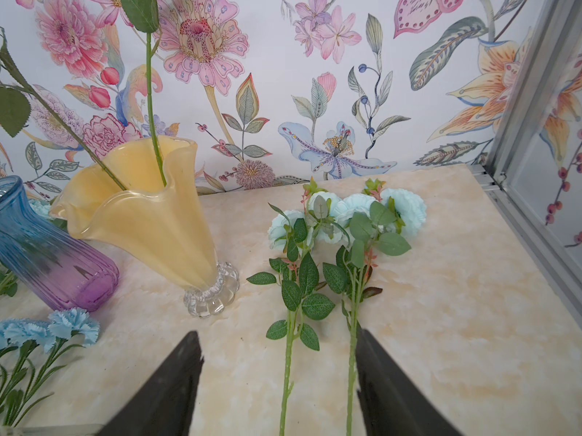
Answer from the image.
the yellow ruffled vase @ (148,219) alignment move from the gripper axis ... Left: 12 centimeters and down: 2 centimeters
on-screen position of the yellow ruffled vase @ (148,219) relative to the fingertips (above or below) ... Above
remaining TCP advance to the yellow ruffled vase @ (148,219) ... 14 centimeters
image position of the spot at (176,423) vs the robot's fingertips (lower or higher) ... Lower
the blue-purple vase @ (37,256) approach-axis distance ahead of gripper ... 23 centimeters
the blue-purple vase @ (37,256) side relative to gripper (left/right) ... Left
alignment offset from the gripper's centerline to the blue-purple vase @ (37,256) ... Left: 35 centimeters and down: 13 centimeters
